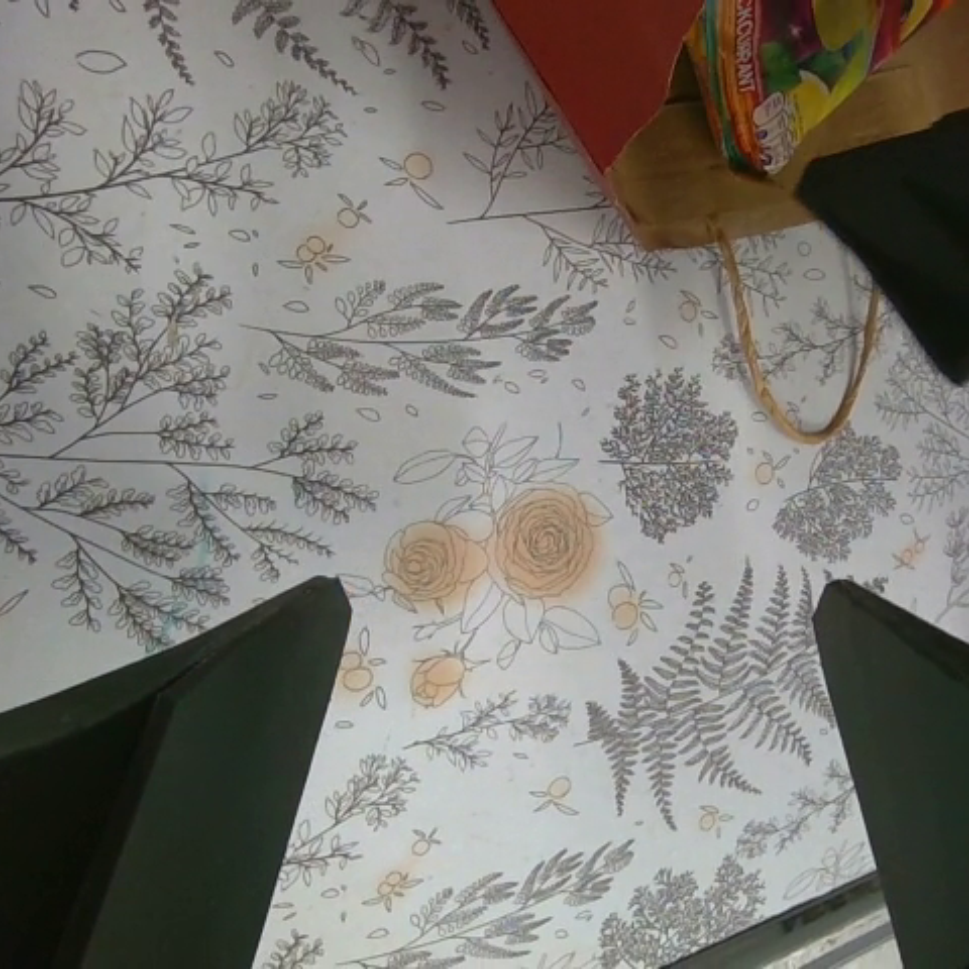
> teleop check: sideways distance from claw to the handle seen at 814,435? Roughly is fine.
My estimate is 9 centimetres right.
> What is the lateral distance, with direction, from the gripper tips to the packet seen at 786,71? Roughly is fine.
That's 7 centimetres right.
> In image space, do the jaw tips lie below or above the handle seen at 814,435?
The jaw tips appear below the handle seen at 814,435 in the camera image.
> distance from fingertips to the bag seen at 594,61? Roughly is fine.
The bag seen at 594,61 is 12 centimetres away.
